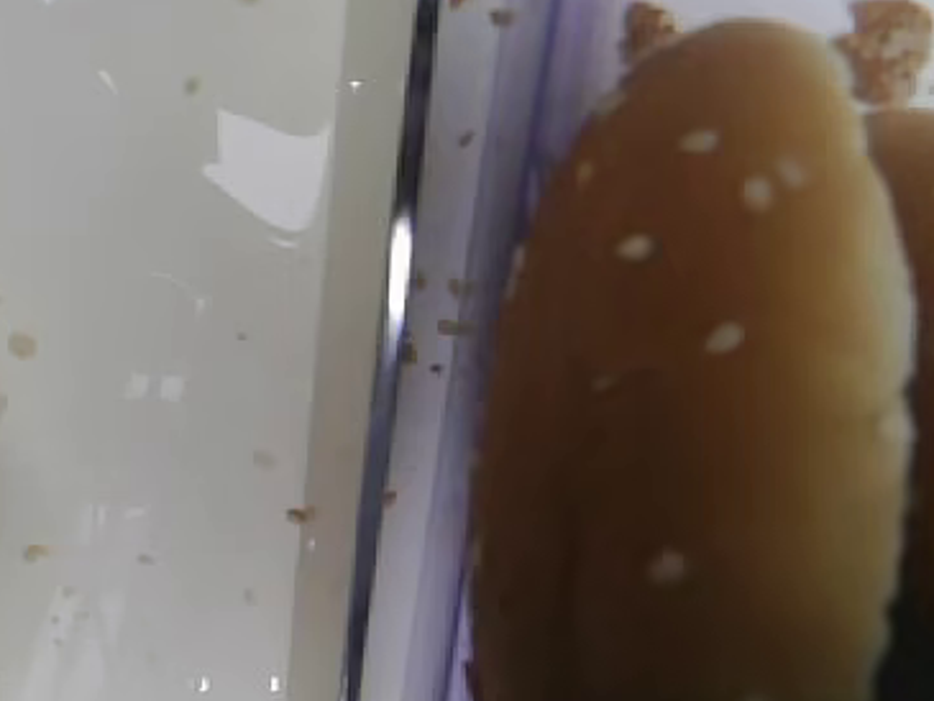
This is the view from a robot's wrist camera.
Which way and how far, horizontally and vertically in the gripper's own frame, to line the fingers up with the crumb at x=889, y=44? Right 7 cm, then up 4 cm.
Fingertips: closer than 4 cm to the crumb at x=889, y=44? No.
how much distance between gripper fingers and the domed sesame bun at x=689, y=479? 4 cm.
